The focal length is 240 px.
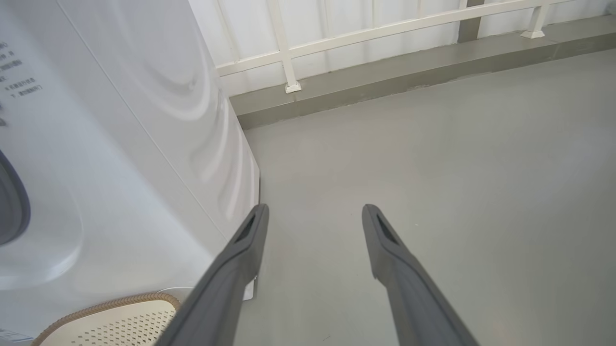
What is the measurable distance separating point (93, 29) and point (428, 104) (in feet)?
2.95

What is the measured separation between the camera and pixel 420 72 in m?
0.90

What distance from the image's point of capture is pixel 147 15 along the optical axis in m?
0.30

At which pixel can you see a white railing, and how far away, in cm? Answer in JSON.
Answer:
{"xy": [376, 33], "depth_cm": 92.1}

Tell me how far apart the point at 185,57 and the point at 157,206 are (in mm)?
259

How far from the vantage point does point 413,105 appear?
0.85m

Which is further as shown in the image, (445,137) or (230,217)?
(445,137)

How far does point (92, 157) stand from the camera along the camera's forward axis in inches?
8.30

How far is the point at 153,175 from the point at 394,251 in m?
0.26

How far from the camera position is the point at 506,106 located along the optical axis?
0.73m

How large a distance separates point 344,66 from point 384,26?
0.737ft

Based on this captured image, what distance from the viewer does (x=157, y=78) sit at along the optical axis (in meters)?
0.29

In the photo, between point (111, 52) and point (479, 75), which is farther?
point (479, 75)

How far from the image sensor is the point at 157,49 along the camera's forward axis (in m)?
0.30

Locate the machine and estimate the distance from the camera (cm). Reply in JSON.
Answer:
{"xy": [120, 144], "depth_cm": 21.2}

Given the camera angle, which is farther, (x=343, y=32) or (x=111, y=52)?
(x=343, y=32)

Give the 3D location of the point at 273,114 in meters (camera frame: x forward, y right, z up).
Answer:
(0.951, -0.134, 0.230)

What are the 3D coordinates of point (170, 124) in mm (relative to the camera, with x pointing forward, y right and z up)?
(299, -174, 60)

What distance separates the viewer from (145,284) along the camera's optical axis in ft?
1.18
